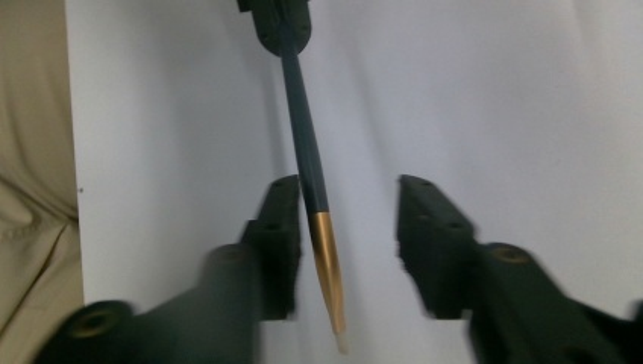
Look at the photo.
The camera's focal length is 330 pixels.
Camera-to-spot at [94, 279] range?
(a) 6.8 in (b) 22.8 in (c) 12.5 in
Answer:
(a) 6.8 in
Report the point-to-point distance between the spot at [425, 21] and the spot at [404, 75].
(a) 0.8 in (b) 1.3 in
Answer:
(b) 1.3 in
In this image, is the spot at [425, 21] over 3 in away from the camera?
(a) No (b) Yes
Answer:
(b) Yes
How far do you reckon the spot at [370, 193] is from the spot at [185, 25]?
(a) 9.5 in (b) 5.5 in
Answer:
(b) 5.5 in
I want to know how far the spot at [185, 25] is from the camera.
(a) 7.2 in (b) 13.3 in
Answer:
(a) 7.2 in
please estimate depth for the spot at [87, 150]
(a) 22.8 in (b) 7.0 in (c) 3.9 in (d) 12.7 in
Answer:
(b) 7.0 in
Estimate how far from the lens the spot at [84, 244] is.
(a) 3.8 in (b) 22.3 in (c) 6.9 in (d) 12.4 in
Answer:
(c) 6.9 in
